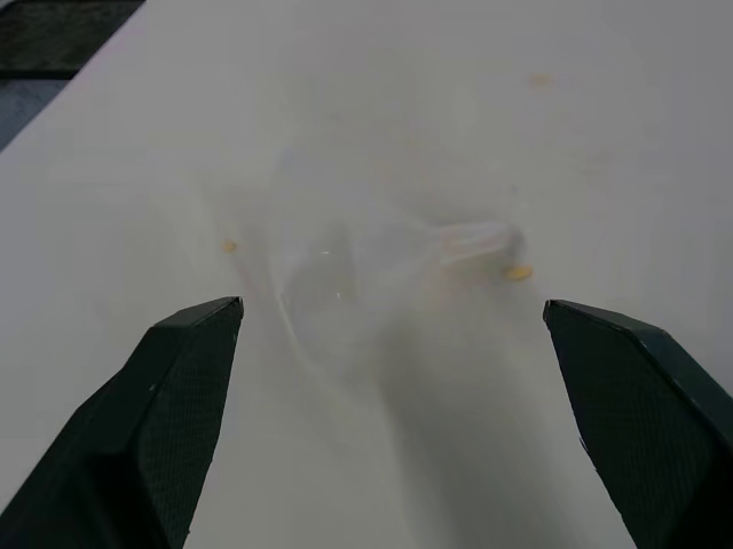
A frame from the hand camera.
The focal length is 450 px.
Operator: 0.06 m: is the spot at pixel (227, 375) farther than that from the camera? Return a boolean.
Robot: true
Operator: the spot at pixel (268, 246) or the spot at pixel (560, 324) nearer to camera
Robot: spot at pixel (560, 324)
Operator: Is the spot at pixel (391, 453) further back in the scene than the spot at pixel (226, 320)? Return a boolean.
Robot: true
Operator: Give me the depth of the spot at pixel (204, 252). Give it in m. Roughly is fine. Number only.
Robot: 0.16
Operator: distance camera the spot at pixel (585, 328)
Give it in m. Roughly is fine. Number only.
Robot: 0.09
